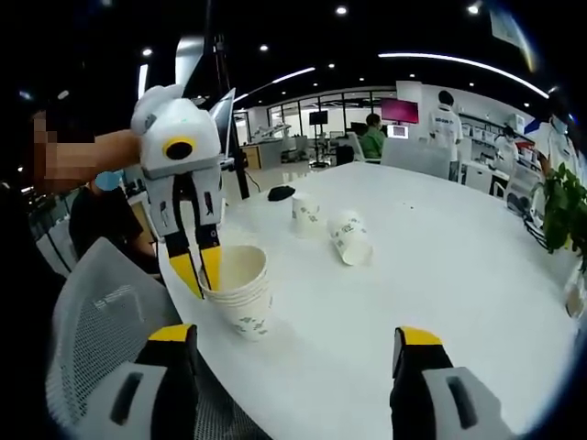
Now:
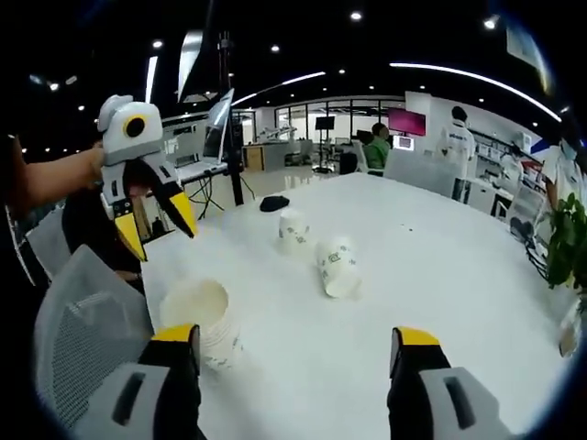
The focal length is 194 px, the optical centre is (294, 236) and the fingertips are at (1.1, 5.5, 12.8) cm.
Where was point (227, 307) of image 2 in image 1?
[264, 264]
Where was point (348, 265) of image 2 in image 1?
[360, 234]
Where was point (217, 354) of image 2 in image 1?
[256, 313]
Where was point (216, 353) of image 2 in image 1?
[255, 311]
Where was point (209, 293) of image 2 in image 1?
[244, 253]
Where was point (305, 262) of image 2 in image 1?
[319, 238]
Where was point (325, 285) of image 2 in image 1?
[341, 253]
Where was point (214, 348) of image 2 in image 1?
[252, 305]
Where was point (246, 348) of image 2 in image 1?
[274, 312]
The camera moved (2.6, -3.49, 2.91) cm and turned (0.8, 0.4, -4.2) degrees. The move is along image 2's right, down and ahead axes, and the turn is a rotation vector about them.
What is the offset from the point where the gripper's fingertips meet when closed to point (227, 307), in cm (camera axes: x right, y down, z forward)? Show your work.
Same point in image 1: (264, 264)
Lens distortion: too large to triangulate
Depth ≈ 14.6 cm
Right of the camera ≈ -5.6 cm
Down from the camera ≈ 5.9 cm
Offset = (right, down, depth) − fingertips = (-5.6, 5.9, 14.6) − (1.1, 5.5, 12.8) = (-6.7, 0.4, 1.8) cm
If I closed now, would that point be between the fingertips? no
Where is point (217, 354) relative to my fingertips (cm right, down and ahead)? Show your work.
Same point in image 1: (256, 313)
Lens distortion: too large to triangulate
Depth ≈ 15.2 cm
Right of the camera ≈ -7.5 cm
Down from the camera ≈ 11.5 cm
Offset = (right, down, depth) − fingertips = (-7.5, 11.5, 15.2) − (1.1, 5.5, 12.8) = (-8.6, 6.0, 2.4) cm
If I closed now, would that point be between the fingertips? no
